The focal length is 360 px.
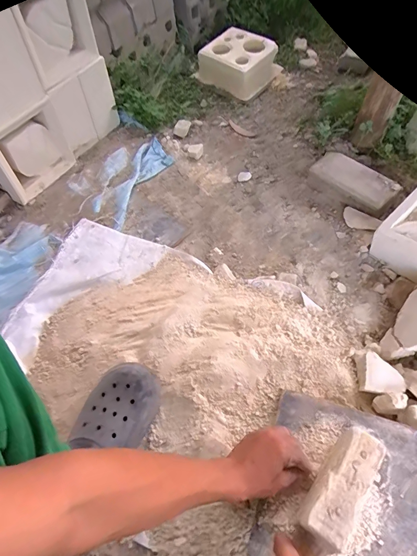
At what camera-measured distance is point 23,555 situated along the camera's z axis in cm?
23.4

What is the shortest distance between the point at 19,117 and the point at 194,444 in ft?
2.553

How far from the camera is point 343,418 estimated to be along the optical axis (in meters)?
0.574

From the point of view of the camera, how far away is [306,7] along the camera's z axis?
136.3cm

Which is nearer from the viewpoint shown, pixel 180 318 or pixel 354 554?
pixel 354 554

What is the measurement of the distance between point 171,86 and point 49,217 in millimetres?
674

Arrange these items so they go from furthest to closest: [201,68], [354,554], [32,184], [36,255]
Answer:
[201,68] → [32,184] → [36,255] → [354,554]

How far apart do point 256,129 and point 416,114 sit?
0.441m

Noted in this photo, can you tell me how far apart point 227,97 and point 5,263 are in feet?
2.896

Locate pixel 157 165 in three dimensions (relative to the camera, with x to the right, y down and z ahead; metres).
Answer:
(-0.147, -0.327, 1.043)

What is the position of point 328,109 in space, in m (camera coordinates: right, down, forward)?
(0.355, -0.501, 1.062)

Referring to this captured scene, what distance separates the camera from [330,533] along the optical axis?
0.403 meters

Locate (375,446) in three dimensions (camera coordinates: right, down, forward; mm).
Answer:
(212, 214, 454)

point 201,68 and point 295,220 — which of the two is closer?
point 295,220

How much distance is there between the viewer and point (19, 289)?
2.590 ft

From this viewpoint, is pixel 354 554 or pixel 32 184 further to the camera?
pixel 32 184

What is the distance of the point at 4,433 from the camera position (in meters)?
0.286

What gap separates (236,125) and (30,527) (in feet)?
3.752

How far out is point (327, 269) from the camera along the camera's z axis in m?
0.808

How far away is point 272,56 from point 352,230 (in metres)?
0.747

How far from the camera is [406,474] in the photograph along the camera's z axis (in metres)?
0.527

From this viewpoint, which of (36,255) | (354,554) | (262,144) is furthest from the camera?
(262,144)

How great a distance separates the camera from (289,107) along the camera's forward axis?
1206 millimetres
